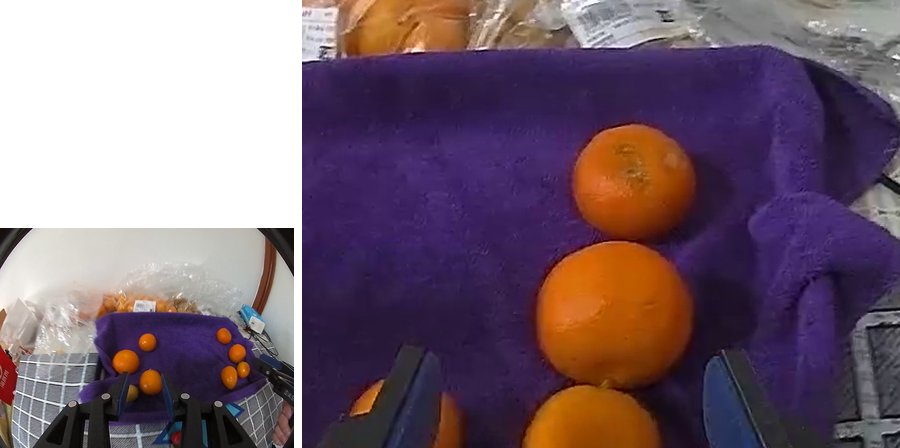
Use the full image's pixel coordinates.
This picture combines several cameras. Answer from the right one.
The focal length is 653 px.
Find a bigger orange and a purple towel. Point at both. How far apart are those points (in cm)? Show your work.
Bigger orange: at (614, 315), depth ~ 16.3 cm
Purple towel: at (390, 178), depth ~ 26.5 cm
Offset in the image plane ~ 9.4 cm
Depth offset = 26.5 - 16.3 = 10.2 cm
Distance = sqrt(offset in the image plane**2 + depth offset**2) = sqrt(9.4**2 + 10.2**2) = 13.9 cm
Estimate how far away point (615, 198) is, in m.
0.210
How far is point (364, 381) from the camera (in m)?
0.194
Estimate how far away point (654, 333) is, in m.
0.162
